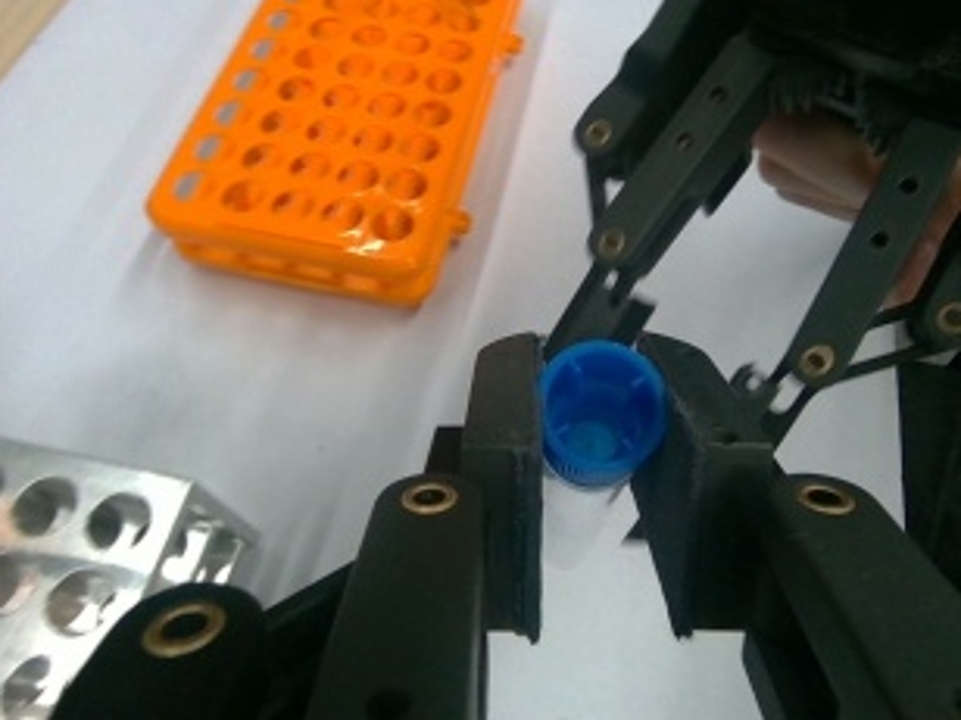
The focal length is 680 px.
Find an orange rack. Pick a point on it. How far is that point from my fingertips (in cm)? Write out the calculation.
Where the fingertips would meet: at (586, 385), depth ≈ 11.2 cm
Orange rack: at (310, 185), depth ≈ 29.6 cm
Forward = object depth - fingertip depth = 29.6 - 11.2 = 18.4 cm
Right of the fingertips ≈ -10.3 cm
Down from the fingertips ≈ -7.7 cm
Total distance = sqrt(forward^2 + right^2 + down^2) = sqrt(18.4^2 + (-10.3)^2 + (-7.7)^2) = 22.4 cm
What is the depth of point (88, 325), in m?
0.311
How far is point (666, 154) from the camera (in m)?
0.134
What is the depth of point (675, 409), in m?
0.084
